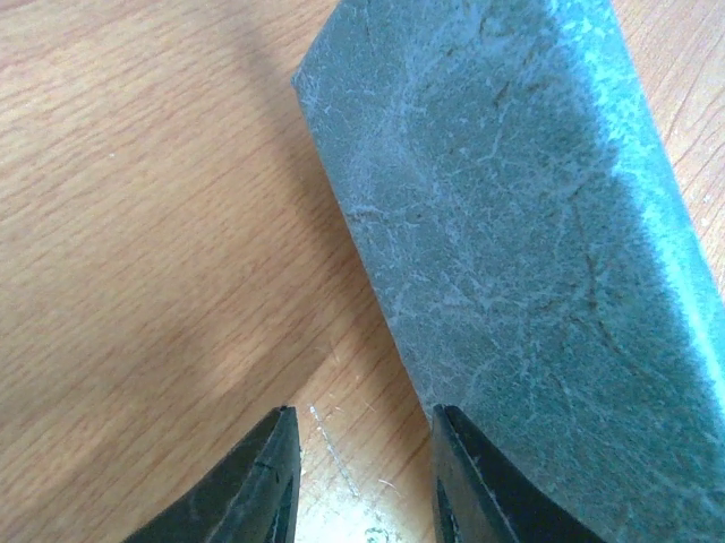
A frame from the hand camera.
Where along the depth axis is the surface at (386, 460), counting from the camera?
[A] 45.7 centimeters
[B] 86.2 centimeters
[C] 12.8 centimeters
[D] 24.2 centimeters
[C]
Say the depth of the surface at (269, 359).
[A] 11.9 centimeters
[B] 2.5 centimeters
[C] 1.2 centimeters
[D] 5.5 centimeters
[A]
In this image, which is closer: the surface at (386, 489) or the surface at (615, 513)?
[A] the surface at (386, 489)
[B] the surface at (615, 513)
[B]
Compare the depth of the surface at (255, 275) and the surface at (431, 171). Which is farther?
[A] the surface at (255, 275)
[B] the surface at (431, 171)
[A]
